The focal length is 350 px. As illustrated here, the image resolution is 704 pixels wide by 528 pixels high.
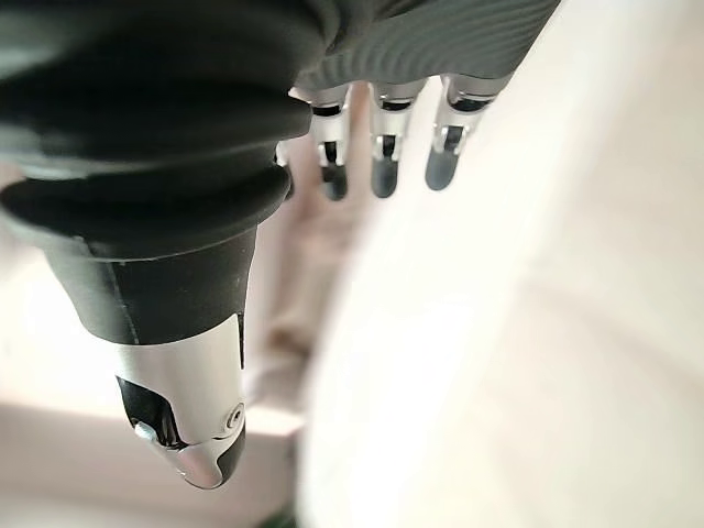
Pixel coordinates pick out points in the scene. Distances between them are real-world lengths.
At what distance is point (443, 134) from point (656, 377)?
0.232m

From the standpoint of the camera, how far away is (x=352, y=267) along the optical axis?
865mm

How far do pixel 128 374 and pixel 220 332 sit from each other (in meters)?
0.025

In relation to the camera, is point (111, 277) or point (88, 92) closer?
point (88, 92)

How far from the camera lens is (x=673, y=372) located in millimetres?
231

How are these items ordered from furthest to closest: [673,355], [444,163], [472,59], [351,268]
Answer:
[351,268] > [673,355] > [444,163] > [472,59]

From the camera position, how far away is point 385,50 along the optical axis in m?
0.082

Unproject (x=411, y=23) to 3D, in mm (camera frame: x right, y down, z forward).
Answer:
(16, -54, 74)

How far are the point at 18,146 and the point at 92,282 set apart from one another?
2.8cm

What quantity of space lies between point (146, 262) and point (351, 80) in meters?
0.081

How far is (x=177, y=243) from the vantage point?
61mm

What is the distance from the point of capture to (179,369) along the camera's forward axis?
8.6 cm

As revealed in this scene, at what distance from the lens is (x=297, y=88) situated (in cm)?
10.8

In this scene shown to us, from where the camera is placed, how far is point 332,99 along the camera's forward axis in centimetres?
12.8

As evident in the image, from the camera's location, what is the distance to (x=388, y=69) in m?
0.091

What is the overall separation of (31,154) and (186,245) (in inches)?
0.94

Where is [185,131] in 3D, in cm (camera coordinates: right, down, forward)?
(-2.2, -2.1, 5.0)

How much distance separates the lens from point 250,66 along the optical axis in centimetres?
5.4

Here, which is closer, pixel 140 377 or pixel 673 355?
pixel 140 377

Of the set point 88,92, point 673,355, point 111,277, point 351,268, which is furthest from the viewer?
point 351,268

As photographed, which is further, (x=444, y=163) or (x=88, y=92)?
(x=444, y=163)

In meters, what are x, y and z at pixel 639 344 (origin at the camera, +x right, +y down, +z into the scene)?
(0.218, 0.047, 0.252)
